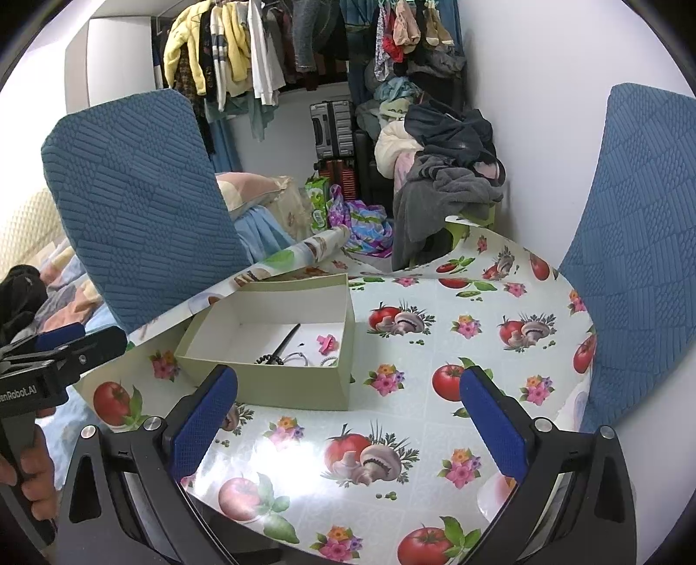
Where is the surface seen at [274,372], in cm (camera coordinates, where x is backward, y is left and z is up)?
(-29.6, 8.3, -9.6)

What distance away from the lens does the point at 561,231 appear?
538 millimetres

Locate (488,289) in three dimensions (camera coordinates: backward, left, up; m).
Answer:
(-0.499, -0.296, 0.001)

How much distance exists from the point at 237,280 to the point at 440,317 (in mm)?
367

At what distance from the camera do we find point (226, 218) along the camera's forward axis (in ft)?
1.77

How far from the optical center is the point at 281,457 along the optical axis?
30.0 centimetres

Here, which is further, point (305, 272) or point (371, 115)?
point (371, 115)

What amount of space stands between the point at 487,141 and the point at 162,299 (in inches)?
52.40

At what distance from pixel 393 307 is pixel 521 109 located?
34.64 inches

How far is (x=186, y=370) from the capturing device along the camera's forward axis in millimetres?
332

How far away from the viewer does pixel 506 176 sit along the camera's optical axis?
89.4 centimetres

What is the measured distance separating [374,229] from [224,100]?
1113 millimetres

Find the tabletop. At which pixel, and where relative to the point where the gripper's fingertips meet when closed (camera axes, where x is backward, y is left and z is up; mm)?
(435, 330), offset (-316, -155, -34)

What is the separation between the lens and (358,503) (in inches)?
9.67

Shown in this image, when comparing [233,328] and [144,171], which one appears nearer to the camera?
[144,171]

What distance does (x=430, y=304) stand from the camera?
49.3 centimetres

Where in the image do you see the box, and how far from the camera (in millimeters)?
(279, 383), 309 millimeters

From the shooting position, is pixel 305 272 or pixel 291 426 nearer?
pixel 291 426

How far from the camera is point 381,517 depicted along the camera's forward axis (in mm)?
229
